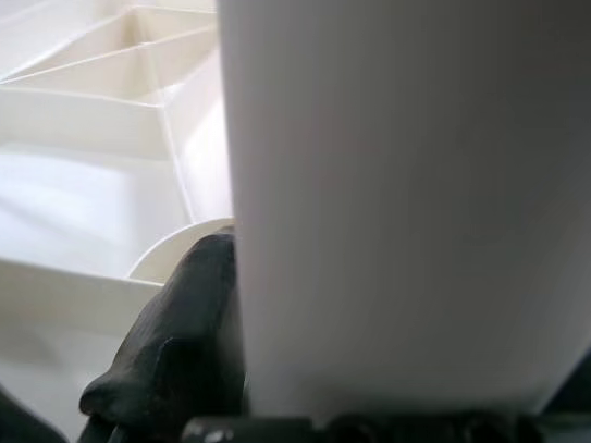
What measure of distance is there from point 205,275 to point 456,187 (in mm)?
42

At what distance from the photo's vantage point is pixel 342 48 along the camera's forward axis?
0.150 ft

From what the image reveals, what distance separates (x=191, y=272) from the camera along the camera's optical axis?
7.4 centimetres

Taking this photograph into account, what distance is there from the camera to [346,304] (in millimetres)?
62

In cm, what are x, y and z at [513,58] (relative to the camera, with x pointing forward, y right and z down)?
(4.3, 2.2, -1.6)

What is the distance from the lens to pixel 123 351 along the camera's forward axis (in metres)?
0.068

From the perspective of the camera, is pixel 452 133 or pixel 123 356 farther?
pixel 123 356

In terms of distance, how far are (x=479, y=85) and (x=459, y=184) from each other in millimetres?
11

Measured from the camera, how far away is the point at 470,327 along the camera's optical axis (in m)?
0.061

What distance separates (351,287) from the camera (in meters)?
0.060

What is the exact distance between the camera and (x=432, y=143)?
4.8cm

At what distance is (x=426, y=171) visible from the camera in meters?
0.050

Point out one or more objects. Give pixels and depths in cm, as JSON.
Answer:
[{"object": "leg", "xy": [421, 164], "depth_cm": 4.9}]

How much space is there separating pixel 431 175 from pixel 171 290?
0.044 m

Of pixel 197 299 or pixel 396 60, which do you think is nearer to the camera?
pixel 396 60

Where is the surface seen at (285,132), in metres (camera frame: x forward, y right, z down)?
(0.053, -0.001, -0.011)
